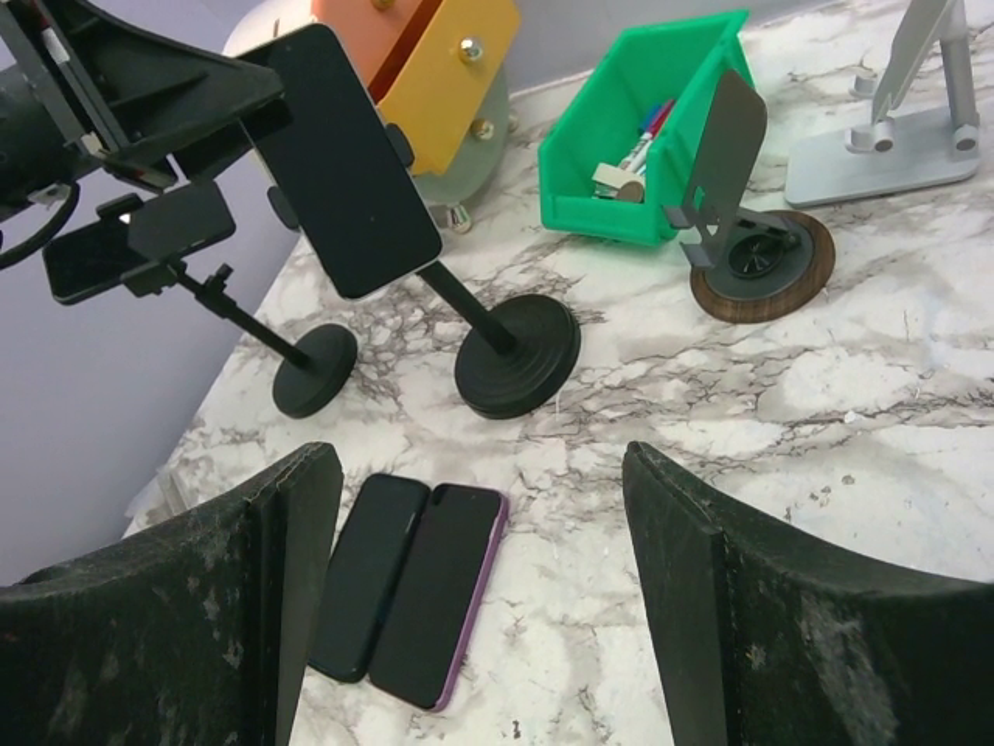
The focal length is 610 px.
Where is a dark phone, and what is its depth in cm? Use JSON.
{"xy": [333, 162], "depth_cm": 34.3}
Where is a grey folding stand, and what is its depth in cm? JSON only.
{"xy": [761, 264], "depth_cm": 40.6}
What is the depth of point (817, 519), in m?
0.318
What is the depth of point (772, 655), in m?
0.066
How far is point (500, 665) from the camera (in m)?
0.373
